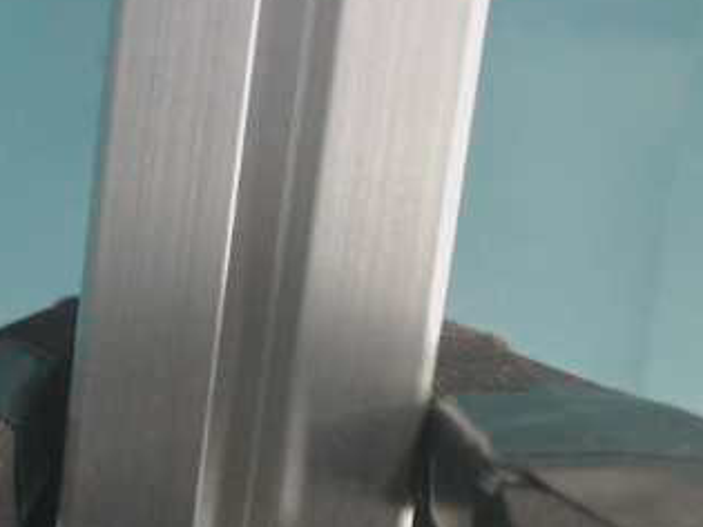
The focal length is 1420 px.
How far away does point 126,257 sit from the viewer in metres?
0.113

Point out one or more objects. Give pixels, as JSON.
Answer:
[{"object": "rail", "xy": [277, 231]}]

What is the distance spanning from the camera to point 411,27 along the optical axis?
0.114 metres

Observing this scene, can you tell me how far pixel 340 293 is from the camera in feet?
0.380

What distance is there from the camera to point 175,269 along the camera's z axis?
114mm

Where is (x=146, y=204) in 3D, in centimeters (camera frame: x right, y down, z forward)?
(-1.6, -0.5, 11.3)

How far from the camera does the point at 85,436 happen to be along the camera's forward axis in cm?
11.5

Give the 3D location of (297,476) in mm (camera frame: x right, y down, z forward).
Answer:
(-4, 18, 118)

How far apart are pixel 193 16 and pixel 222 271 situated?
0.068 feet

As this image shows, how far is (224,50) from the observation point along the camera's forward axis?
4.41 inches

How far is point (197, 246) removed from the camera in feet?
0.376

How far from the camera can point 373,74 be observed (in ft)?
0.373
